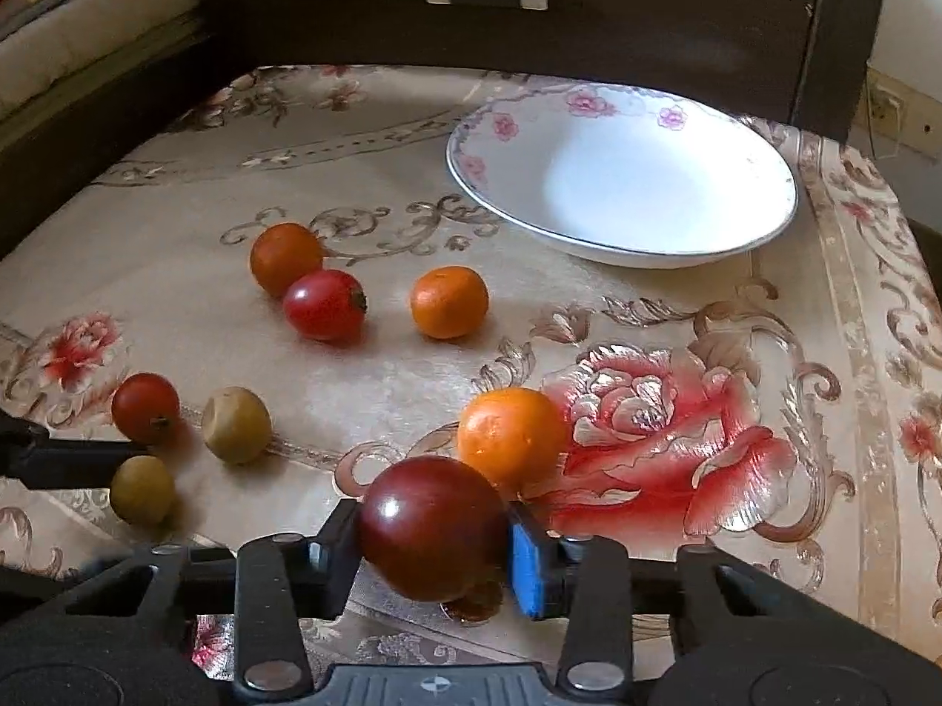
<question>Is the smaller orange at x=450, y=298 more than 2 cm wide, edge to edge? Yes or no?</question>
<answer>yes</answer>
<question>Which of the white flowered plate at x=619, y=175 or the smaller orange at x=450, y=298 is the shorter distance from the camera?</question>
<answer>the smaller orange</answer>
